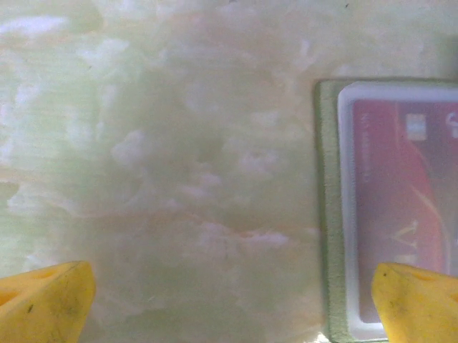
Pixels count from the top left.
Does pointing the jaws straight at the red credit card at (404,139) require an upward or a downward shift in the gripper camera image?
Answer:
Up.
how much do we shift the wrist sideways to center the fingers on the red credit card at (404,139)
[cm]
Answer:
Right: 7.3 cm.
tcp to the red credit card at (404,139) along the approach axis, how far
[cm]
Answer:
4.4 cm.
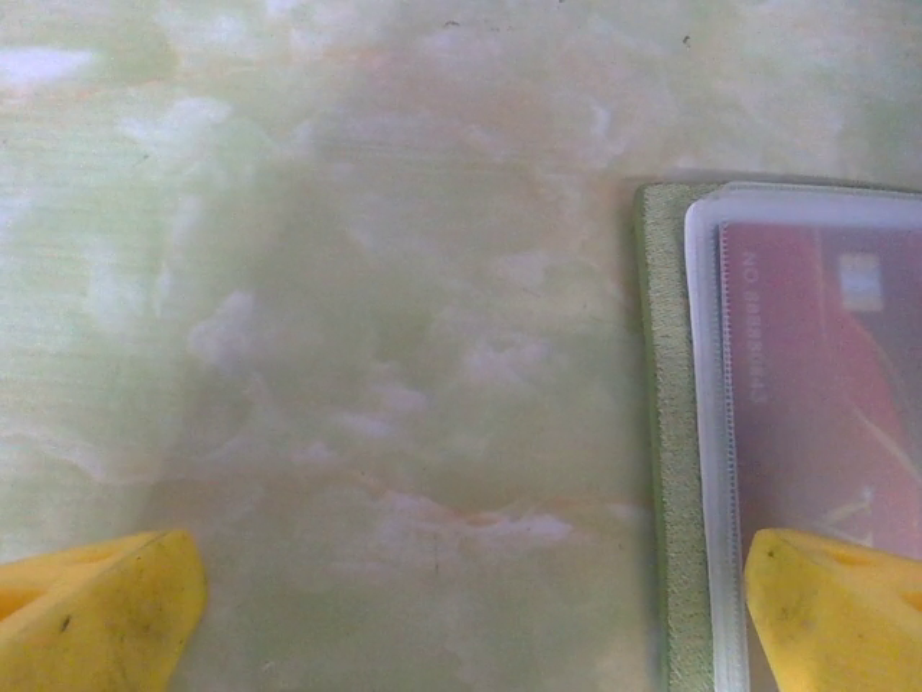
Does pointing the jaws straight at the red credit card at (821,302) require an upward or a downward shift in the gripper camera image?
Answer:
Up.
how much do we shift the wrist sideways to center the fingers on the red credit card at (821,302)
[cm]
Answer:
Right: 6.8 cm.
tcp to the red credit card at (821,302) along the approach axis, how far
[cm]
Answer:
3.1 cm.
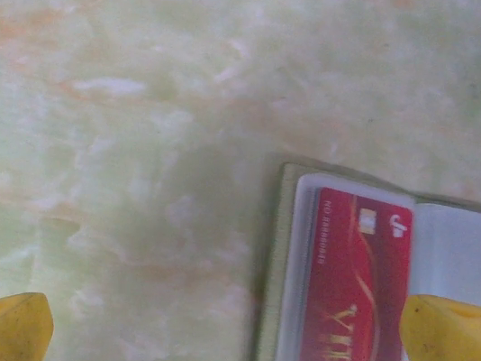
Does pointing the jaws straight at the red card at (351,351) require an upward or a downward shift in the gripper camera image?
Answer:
Down.
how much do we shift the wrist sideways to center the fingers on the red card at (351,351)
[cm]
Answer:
Right: 5.4 cm.
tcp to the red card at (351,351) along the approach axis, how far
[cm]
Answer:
2.8 cm.
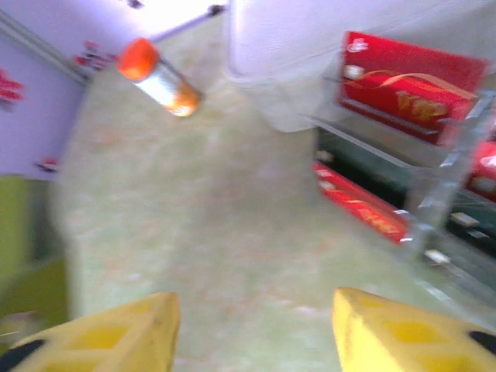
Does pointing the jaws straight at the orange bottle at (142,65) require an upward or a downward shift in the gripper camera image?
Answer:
Up.
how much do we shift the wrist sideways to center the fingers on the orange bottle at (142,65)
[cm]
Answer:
Left: 13.3 cm.
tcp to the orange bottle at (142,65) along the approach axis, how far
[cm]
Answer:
32.2 cm.
